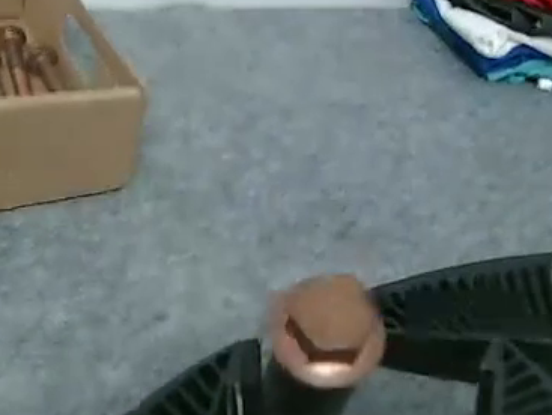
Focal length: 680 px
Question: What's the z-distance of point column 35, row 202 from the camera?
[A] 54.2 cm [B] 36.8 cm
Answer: [B]

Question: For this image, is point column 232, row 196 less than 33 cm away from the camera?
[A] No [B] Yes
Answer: [A]

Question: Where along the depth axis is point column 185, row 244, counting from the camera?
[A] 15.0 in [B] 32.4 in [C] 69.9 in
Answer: [A]

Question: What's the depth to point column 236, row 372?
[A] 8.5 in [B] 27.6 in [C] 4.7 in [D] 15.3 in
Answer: [C]

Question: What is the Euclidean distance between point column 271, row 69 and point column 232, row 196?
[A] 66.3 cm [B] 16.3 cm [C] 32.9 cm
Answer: [B]

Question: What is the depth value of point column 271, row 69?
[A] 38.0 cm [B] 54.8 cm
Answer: [B]

